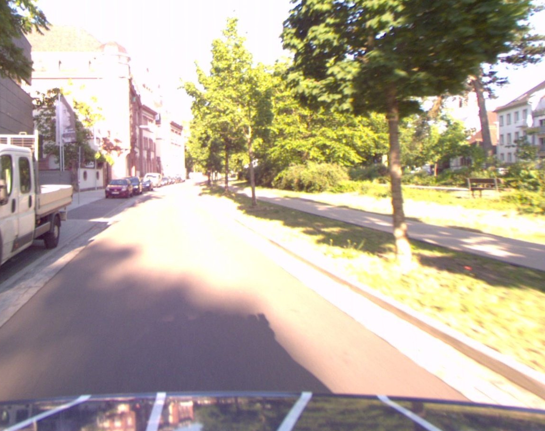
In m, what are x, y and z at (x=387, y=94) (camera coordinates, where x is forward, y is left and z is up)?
(6.38, -1.47, 1.68)

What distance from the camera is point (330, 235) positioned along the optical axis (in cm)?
1213

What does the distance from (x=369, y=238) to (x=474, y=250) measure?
229 cm

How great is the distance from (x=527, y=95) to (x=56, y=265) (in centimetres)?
9093

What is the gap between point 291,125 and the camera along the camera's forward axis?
3478 centimetres

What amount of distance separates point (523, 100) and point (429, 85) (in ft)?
282

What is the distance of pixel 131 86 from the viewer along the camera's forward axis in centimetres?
5588

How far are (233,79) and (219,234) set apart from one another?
22.5ft

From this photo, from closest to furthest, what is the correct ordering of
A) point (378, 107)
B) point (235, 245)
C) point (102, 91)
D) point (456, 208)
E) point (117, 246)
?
1. point (378, 107)
2. point (117, 246)
3. point (235, 245)
4. point (456, 208)
5. point (102, 91)

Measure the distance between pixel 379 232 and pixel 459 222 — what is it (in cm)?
285

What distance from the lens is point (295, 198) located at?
26518 mm

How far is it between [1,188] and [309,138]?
98.3ft

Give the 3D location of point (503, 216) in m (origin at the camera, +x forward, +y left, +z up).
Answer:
(13.96, -6.03, 0.05)

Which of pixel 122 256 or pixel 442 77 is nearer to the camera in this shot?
pixel 442 77

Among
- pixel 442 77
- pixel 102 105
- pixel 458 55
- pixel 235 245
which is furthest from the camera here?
pixel 102 105

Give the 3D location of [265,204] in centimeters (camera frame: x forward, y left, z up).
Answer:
(2261, 61, 59)

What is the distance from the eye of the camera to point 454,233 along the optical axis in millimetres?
12368

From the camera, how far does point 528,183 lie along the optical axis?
34526 mm

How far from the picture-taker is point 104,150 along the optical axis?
48155 millimetres

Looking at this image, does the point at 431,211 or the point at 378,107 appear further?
the point at 431,211

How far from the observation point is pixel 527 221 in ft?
42.9

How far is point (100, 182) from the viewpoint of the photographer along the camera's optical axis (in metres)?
45.8

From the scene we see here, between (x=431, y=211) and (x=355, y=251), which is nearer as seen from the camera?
(x=355, y=251)
